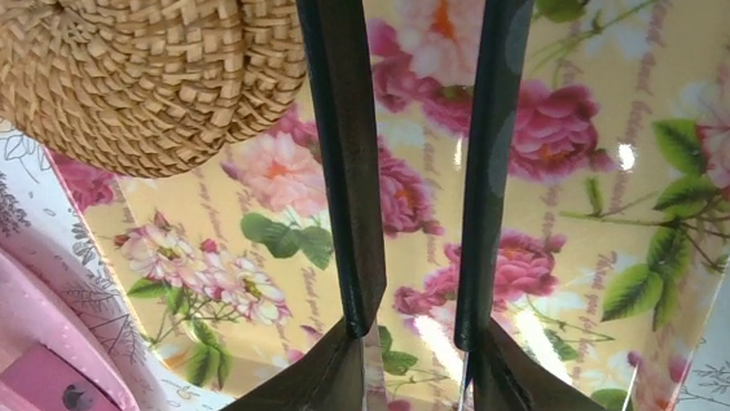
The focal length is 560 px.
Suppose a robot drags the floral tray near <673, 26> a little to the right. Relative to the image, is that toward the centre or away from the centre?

away from the centre

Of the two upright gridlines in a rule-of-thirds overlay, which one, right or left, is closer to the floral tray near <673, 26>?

right

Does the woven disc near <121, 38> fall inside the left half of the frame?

yes

